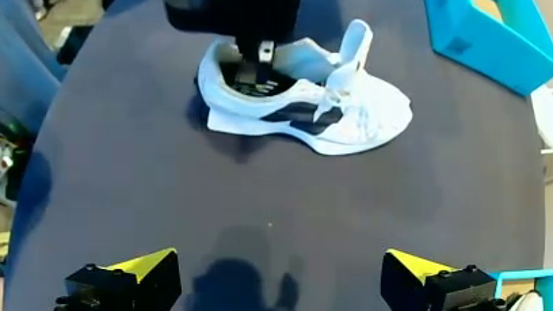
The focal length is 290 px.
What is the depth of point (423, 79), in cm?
45.9
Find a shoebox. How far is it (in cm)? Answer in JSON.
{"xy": [487, 26], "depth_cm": 37.9}
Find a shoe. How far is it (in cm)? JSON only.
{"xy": [321, 98], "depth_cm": 31.5}
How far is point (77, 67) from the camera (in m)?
0.390
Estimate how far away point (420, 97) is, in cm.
44.5
